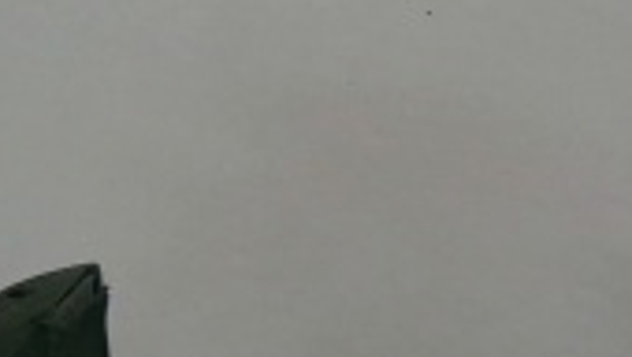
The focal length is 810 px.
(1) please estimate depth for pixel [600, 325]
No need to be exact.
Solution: I'd say 14 centimeters.
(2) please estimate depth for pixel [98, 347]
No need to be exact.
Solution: I'd say 9 centimeters.
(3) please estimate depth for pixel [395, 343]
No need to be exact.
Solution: I'd say 14 centimeters.
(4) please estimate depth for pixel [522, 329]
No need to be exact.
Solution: I'd say 14 centimeters.
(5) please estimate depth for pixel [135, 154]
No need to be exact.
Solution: I'd say 16 centimeters.
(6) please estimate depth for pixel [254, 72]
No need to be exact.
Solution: I'd say 17 centimeters.
